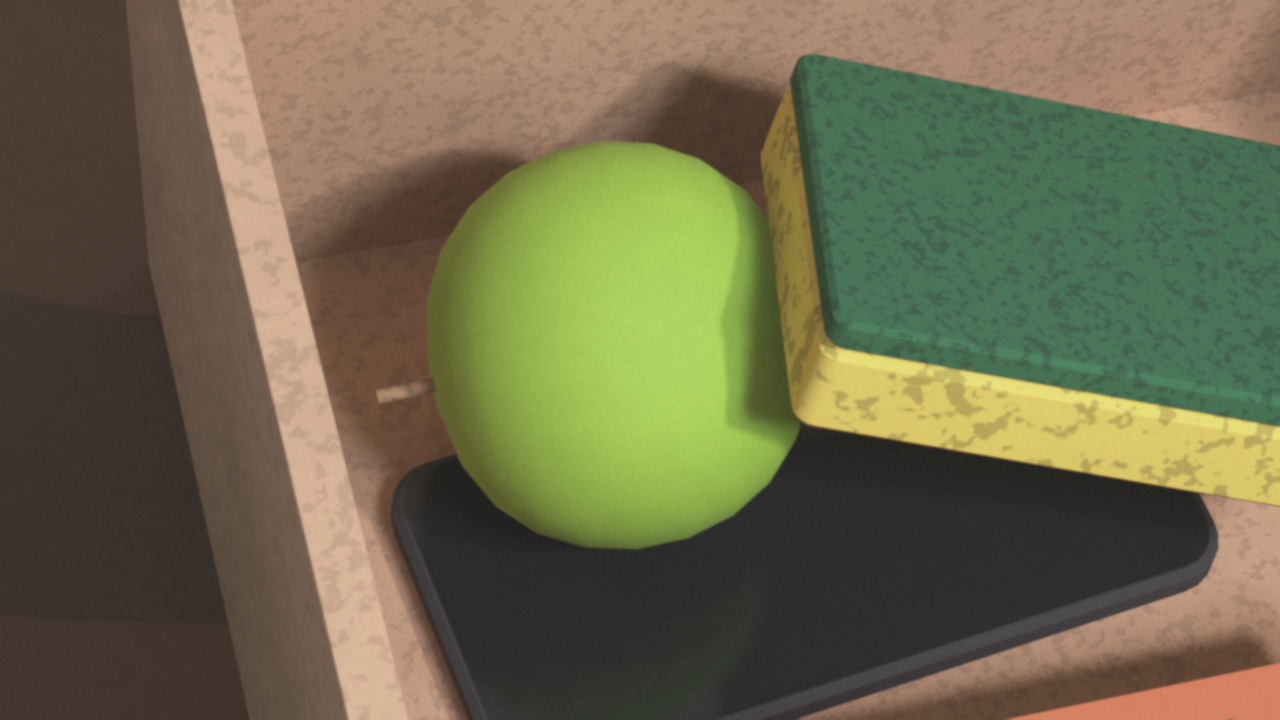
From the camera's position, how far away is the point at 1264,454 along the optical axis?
59.3 centimetres

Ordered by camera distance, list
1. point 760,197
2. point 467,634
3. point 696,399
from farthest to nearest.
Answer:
point 760,197
point 467,634
point 696,399

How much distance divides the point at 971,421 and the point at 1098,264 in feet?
0.122

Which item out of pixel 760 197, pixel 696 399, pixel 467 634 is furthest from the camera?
pixel 760 197

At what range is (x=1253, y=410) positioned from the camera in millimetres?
586

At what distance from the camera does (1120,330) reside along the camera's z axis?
58.8 centimetres

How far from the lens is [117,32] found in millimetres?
715

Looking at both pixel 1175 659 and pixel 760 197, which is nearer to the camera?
pixel 1175 659

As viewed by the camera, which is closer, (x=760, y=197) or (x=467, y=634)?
(x=467, y=634)

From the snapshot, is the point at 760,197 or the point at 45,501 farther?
the point at 760,197

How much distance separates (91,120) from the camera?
0.704 metres

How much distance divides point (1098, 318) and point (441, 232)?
0.153 meters

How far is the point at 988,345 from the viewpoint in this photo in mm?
575

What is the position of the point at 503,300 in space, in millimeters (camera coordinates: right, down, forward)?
(-23, -10, 600)

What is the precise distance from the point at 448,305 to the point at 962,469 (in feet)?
0.358

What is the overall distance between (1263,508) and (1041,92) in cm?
9.4

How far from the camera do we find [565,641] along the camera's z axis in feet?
2.092

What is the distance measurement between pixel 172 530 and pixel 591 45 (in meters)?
0.117

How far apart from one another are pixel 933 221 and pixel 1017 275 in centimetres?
1.7

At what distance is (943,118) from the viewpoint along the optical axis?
618 mm

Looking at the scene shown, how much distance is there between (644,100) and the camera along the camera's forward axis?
669 mm

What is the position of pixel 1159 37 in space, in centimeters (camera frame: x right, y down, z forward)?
(10.0, -6.2, 69.6)

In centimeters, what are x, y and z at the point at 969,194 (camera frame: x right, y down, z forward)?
(5.5, -2.8, 60.4)
